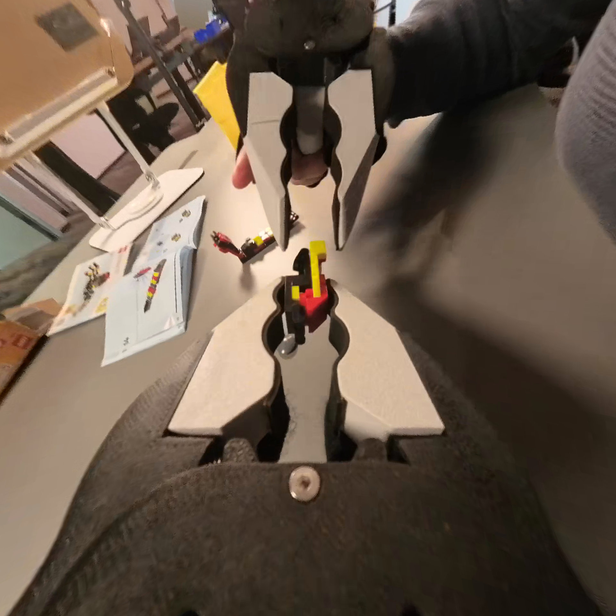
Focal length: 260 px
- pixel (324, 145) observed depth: 19.1 cm
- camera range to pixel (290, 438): 15.9 cm
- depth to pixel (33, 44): 35.3 cm
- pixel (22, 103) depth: 34.1 cm
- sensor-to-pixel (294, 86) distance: 16.3 cm
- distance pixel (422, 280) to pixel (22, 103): 54.6 cm
